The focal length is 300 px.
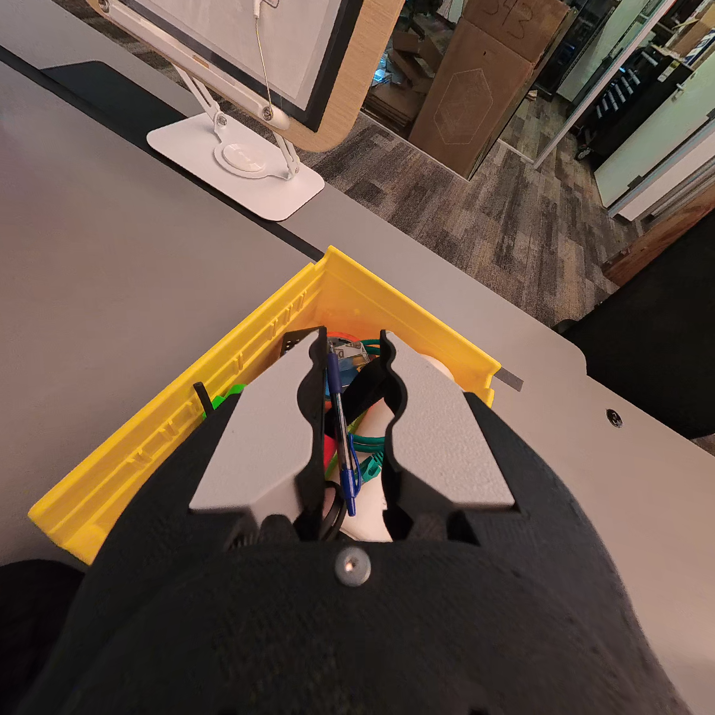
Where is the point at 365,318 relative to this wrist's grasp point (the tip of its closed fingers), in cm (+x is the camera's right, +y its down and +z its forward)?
(1.1, -3.1, 18.6)

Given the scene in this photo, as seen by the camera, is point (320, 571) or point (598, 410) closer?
point (320, 571)

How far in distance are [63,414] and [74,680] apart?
28.9 centimetres

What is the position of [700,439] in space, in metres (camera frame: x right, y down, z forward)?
(2.065, 0.497, 1.807)

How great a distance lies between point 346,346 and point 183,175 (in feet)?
1.183

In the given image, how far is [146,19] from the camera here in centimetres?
30.6

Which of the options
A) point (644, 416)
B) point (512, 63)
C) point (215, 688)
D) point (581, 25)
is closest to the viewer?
point (215, 688)

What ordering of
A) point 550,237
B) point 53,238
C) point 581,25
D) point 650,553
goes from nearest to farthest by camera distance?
point 53,238
point 650,553
point 550,237
point 581,25

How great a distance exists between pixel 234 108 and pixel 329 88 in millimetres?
2087

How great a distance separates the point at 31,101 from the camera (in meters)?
0.387

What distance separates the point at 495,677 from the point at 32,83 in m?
0.710

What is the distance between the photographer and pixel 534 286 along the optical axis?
1.979 meters

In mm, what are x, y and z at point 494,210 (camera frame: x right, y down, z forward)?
(1067, -1145, 2332)

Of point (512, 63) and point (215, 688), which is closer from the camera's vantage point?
point (215, 688)

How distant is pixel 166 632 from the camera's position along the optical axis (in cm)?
4.3

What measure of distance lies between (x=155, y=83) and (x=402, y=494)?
725 millimetres

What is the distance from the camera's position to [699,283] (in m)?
0.551

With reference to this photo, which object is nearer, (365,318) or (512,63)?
(365,318)

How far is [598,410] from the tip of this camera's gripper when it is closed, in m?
0.582

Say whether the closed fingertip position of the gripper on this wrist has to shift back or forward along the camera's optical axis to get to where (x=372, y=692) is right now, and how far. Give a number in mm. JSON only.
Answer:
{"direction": "back", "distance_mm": 115}

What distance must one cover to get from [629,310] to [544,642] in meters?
0.774

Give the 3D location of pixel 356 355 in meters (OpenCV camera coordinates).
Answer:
(-0.001, -0.002, 0.285)

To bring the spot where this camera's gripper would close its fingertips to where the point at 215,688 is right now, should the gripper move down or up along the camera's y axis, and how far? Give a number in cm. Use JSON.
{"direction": "down", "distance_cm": 5.6}

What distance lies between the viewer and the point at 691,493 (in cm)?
51.0

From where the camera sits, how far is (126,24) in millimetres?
301

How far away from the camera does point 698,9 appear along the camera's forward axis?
10.464ft

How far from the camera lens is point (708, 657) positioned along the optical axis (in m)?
0.375
